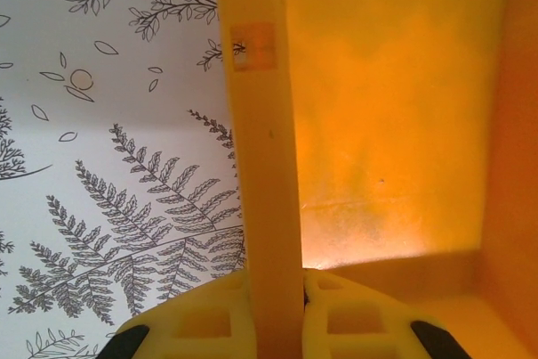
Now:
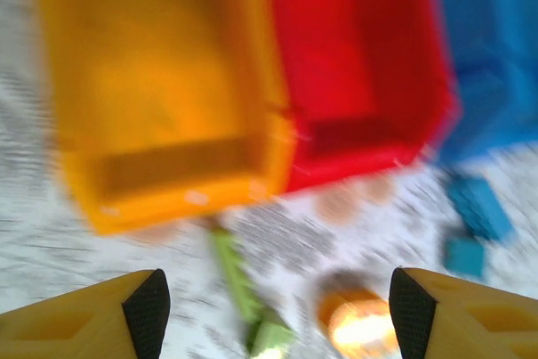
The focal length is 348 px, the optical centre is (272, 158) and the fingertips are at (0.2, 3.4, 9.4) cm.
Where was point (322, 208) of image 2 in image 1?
out of view
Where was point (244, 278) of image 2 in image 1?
out of view
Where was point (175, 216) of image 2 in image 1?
out of view
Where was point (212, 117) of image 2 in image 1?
[448, 217]
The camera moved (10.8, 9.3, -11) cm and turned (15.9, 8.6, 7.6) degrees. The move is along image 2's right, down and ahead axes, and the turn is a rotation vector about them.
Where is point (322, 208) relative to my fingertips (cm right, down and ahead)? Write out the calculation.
Same point in image 1: out of view, so can't triangulate
Depth by eye ≈ 28.7 cm
Right of the camera = (x - centre x) × depth / focal length = (322 - 272) × 28.7 / 348 = 4.1 cm
Down from the camera = (y - centre y) × depth / focal length = (208 - 158) × 28.7 / 348 = 4.1 cm
Offset = (right, down, depth) - fingertips = (4.1, 4.1, 28.7) - (0.2, 3.4, 9.4) = (3.9, 0.7, 19.3) cm
Between the fingers? no
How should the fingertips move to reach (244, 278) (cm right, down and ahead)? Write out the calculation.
Same point in image 1: out of view, so can't triangulate
Depth by eye ≈ 24.2 cm
Right of the camera = (x - centre x) × depth / focal length = (244 - 272) × 24.2 / 348 = -1.9 cm
Down from the camera = (y - centre y) × depth / focal length = (278 - 158) × 24.2 / 348 = 8.3 cm
Offset = (right, down, depth) - fingertips = (-1.9, 8.3, 24.2) - (0.2, 3.4, 9.4) = (-2.1, 4.9, 14.8) cm
Between the fingers? no
